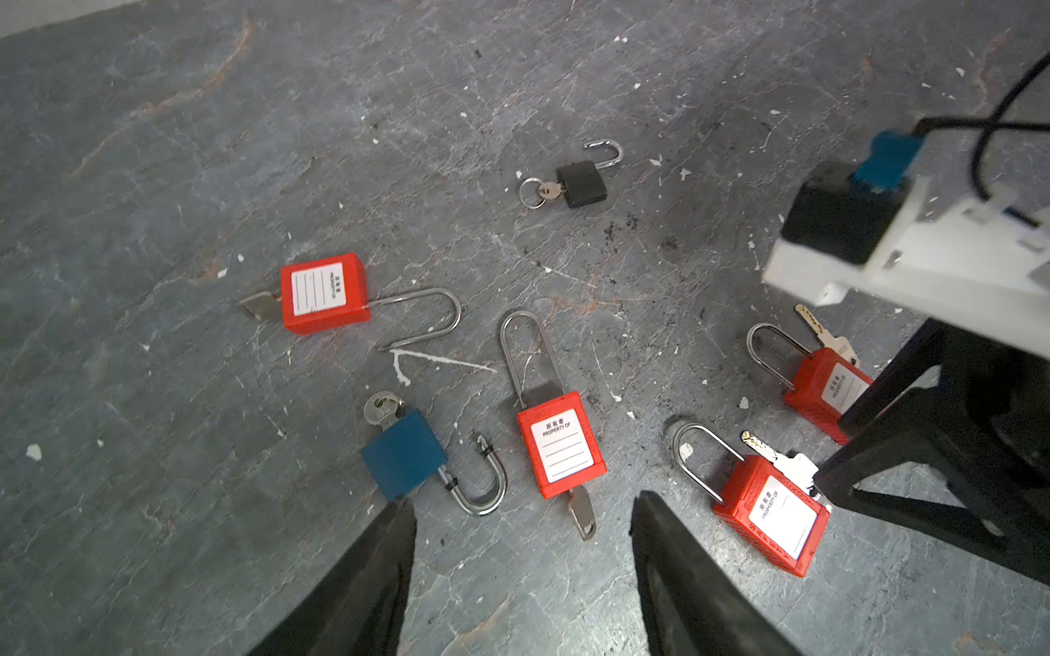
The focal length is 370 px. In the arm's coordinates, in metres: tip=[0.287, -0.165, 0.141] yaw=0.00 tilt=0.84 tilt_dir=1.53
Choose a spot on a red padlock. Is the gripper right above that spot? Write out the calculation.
Red padlock: pixel (555, 427)
Going straight down, the gripper lands at: (510, 491)
Offset right in the image: about 0.026 m
Offset up in the image: about 0.032 m
Image right, in the arm's axes = (cos(yaw), sin(yaw)) = (cos(0.00), sin(0.00)) = (1.000, 0.000)
Image up, in the arm's axes = (-sin(yaw), cos(yaw)) = (0.000, 1.000)
Move = offset right * image right + offset up * image up = 0.026 * (1.000, 0.000) + 0.032 * (0.000, 1.000) = (0.026, 0.032) m
Goal = tip + move = (0.287, -0.165) + (0.026, 0.032) = (0.313, -0.133) m
Length of the move = sqrt(0.026^2 + 0.032^2) = 0.041 m
Lined up (within 0.02 m)? 0.041 >= 0.02, so no
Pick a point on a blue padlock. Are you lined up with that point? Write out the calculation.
Blue padlock: pixel (406, 456)
Going straight down, the gripper lands at: (510, 491)
Offset right in the image: about -0.058 m
Offset up in the image: about 0.018 m
Image right, in the arm's axes = (cos(yaw), sin(yaw)) = (cos(0.00), sin(0.00)) = (1.000, 0.000)
Image up, in the arm's axes = (-sin(yaw), cos(yaw)) = (0.000, 1.000)
Move = offset right * image right + offset up * image up = -0.058 * (1.000, 0.000) + 0.018 * (0.000, 1.000) = (-0.058, 0.018) m
Goal = tip + move = (0.287, -0.165) + (-0.058, 0.018) = (0.229, -0.147) m
Length of the move = sqrt((-0.058)^2 + 0.018^2) = 0.061 m
Lined up (within 0.02 m)? 0.061 >= 0.02, so no
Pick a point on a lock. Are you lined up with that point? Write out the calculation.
Lock: pixel (829, 384)
Going straight down, the gripper lands at: (510, 491)
Offset right in the image: about 0.197 m
Offset up in the image: about 0.055 m
Image right, in the arm's axes = (cos(yaw), sin(yaw)) = (cos(0.00), sin(0.00)) = (1.000, 0.000)
Image up, in the arm's axes = (-sin(yaw), cos(yaw)) = (0.000, 1.000)
Move = offset right * image right + offset up * image up = 0.197 * (1.000, 0.000) + 0.055 * (0.000, 1.000) = (0.197, 0.055) m
Goal = tip + move = (0.287, -0.165) + (0.197, 0.055) = (0.484, -0.110) m
Length of the move = sqrt(0.197^2 + 0.055^2) = 0.205 m
Lined up (within 0.02 m)? 0.205 >= 0.02, so no
